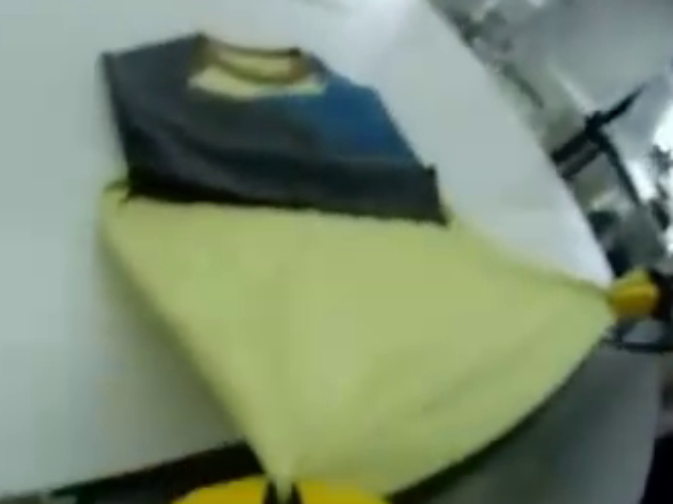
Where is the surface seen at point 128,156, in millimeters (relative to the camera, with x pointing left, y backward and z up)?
(142, -276, 70)

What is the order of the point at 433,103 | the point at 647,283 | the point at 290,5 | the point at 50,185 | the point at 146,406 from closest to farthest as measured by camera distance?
the point at 146,406 < the point at 50,185 < the point at 647,283 < the point at 290,5 < the point at 433,103

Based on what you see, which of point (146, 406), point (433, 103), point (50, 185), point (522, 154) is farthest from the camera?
point (522, 154)

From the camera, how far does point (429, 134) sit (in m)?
0.564

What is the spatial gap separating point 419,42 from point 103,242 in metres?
0.750

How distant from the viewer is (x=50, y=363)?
0.188 meters

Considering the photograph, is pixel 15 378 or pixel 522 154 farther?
pixel 522 154

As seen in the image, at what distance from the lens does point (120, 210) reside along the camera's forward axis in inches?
9.65

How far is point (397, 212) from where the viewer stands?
0.394 meters

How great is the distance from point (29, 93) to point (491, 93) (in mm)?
864

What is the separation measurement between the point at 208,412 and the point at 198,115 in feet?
0.745

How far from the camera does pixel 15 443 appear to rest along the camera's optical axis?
0.515ft

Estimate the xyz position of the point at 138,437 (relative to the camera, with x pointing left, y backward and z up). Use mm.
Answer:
(103, -198, -97)

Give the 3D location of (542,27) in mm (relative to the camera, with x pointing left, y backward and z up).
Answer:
(-2360, -4032, 2529)

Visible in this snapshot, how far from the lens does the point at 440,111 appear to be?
2.064ft

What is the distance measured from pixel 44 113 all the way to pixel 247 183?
0.166 m

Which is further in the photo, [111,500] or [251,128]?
[251,128]

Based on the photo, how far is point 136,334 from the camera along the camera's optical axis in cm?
22.4

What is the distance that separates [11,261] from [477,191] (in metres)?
0.521

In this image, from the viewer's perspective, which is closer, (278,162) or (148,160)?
(148,160)

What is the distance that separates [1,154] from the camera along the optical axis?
225 mm

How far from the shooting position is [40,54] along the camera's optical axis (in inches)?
11.14

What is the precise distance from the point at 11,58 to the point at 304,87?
0.936 ft
